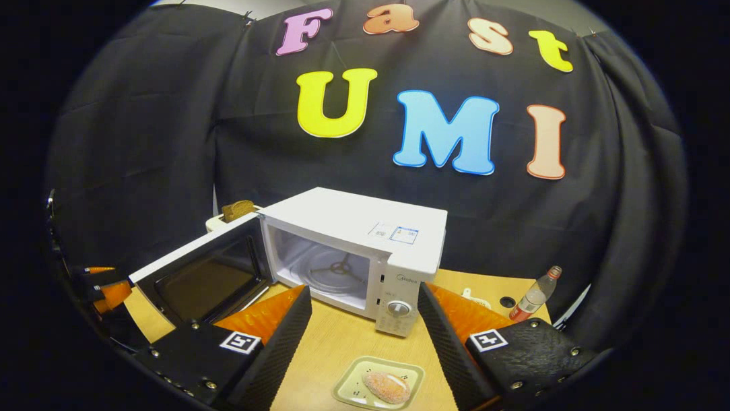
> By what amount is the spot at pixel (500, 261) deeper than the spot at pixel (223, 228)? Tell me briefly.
Around 12.2 in, I think.
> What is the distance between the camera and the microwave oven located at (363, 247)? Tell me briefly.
Somewhere near 14.7 in.
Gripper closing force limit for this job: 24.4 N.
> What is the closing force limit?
The closing force limit is 24.4 N.
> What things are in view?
microwave, bottle, small tray, colourful letters, black curtain, table, gripper
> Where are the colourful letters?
on the black curtain
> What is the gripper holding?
nothing
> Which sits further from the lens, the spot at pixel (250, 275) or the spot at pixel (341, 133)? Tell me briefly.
I think the spot at pixel (341, 133).
